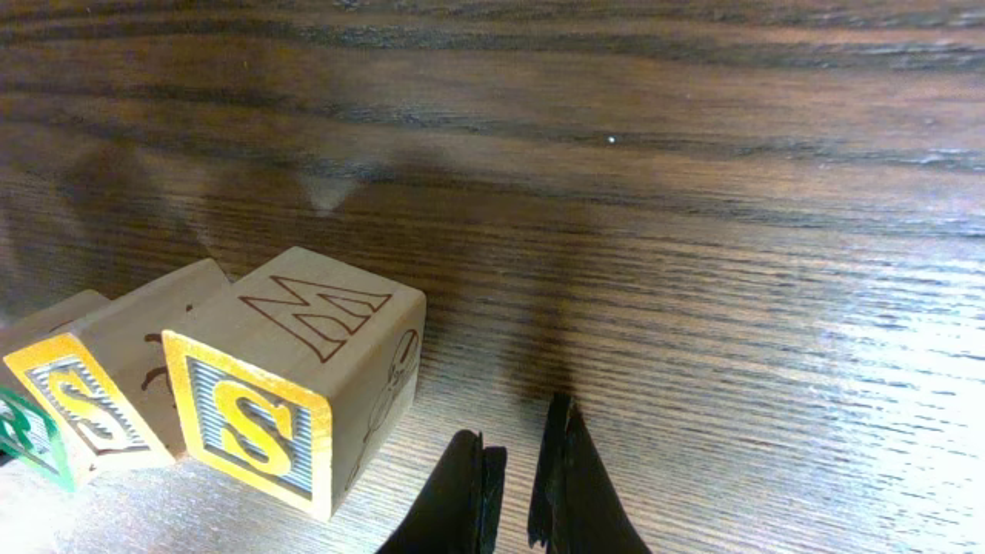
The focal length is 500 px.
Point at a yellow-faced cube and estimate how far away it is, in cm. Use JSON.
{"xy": [296, 354], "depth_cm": 7.2}
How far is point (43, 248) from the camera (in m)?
0.13
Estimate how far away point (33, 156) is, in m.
0.11
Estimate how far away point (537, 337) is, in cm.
8.8
